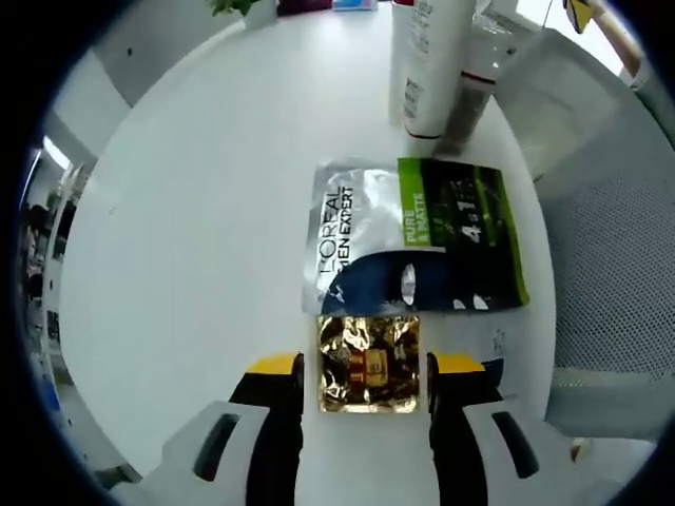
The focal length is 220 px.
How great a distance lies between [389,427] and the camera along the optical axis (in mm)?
112

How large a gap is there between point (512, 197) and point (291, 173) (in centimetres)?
18.6

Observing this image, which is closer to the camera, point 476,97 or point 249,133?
point 476,97

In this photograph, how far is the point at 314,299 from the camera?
0.136 m

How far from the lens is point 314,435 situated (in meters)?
0.112

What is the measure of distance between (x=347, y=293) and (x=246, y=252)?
0.081 meters

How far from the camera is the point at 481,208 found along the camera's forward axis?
14.7cm

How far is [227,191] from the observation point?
0.542 feet

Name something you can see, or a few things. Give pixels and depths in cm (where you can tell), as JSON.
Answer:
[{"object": "silver-green face-mask pack", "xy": [417, 237], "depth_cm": 14.2}, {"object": "white bench", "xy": [190, 242], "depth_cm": 15.4}, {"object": "gold foil sachet", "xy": [367, 364], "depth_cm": 12.5}, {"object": "white tube", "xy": [428, 63]}]

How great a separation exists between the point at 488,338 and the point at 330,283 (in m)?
0.112

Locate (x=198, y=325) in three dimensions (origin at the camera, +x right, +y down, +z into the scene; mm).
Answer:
(-123, 51, 135)

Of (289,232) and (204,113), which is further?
(204,113)

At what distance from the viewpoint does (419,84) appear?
9.4 centimetres

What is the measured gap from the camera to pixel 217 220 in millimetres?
158

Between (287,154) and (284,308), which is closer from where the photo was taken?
(284,308)

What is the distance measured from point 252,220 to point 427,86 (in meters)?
0.150

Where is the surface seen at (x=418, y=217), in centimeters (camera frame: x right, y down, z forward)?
(4.1, -2.8, 14.6)

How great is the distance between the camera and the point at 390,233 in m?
0.144
